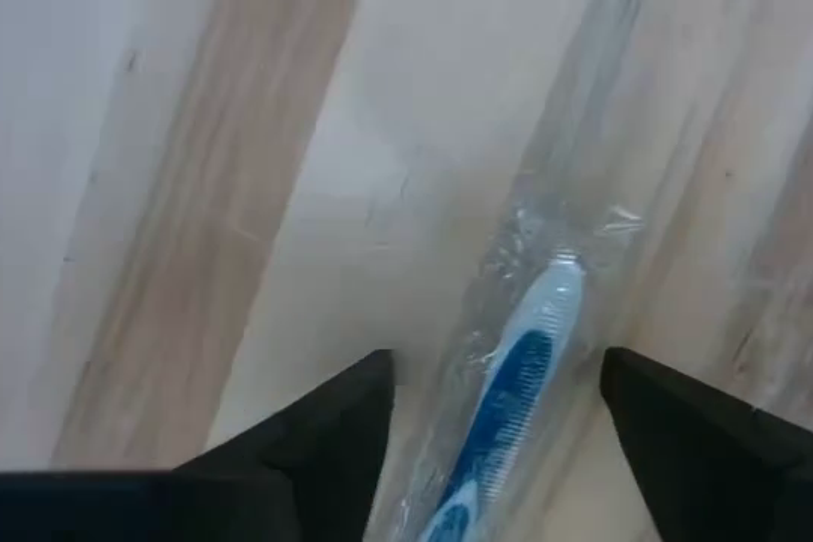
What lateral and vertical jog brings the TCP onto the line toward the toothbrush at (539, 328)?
The alignment correction needed for the toothbrush in the gripper's frame is 5 mm to the right and 13 mm up.
